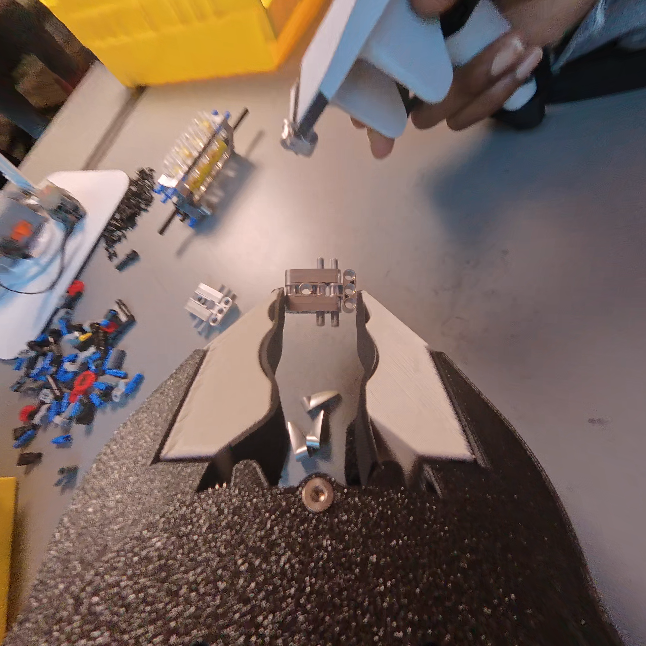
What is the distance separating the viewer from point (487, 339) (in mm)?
153

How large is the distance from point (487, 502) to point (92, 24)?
1.829 feet

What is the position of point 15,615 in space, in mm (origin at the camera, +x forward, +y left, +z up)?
(168, 190, -181)

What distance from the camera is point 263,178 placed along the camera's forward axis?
25.1cm

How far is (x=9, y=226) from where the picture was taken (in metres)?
0.275

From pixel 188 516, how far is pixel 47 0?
556 millimetres

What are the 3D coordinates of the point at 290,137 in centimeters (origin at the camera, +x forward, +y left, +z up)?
(11.4, 1.4, 7.8)

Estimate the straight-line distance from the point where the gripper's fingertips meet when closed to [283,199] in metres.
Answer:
0.128

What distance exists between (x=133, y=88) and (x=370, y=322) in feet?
1.730

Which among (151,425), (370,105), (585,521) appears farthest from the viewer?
(370,105)

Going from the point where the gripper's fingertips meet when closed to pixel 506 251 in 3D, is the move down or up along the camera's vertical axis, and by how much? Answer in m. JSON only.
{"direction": "up", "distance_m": 0.030}

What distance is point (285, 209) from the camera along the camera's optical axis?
230 millimetres

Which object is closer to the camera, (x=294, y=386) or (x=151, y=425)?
(x=151, y=425)

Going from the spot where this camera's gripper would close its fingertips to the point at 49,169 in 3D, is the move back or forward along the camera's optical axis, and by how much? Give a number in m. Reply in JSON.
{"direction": "forward", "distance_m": 0.218}

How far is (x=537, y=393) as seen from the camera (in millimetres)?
138

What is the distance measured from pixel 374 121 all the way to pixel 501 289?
119 mm

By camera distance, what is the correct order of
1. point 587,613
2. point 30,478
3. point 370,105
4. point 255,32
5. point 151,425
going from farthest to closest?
1. point 255,32
2. point 30,478
3. point 370,105
4. point 151,425
5. point 587,613

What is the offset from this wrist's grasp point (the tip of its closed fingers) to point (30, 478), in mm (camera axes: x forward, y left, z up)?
(49, 218, -130)

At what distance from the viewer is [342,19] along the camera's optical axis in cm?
9.9

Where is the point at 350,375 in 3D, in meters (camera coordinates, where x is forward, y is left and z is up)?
(0.167, -0.017, -0.032)

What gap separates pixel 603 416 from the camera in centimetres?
12.8

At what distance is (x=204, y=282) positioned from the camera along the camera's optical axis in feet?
0.743

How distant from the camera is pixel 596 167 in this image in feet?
0.560

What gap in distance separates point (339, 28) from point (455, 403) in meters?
0.137

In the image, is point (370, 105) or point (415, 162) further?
point (415, 162)

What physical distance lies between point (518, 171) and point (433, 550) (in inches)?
9.02

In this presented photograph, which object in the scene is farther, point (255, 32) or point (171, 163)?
point (255, 32)
